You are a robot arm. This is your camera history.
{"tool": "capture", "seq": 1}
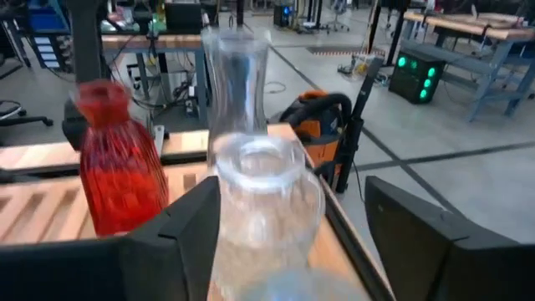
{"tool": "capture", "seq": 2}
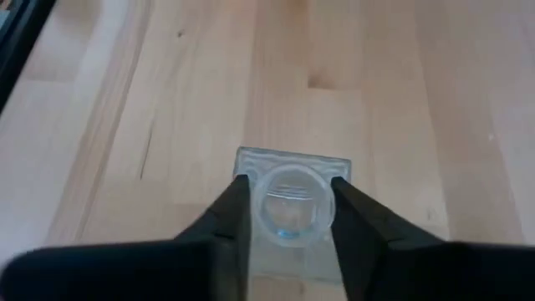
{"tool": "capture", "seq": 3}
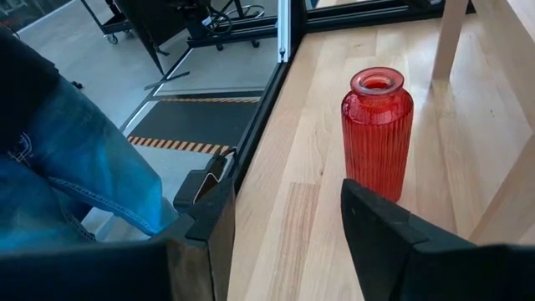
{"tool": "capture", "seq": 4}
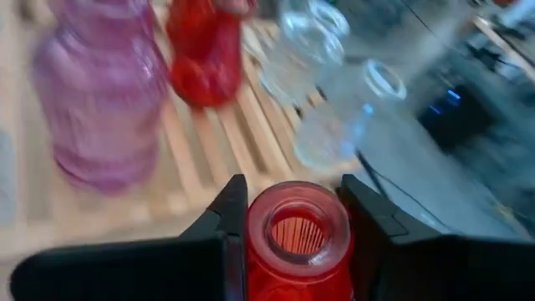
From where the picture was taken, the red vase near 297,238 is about 0.08 m away.
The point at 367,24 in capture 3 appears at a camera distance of 0.51 m.
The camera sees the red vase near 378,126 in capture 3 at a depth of 0.19 m.
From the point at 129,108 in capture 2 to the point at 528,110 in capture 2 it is 0.29 m.
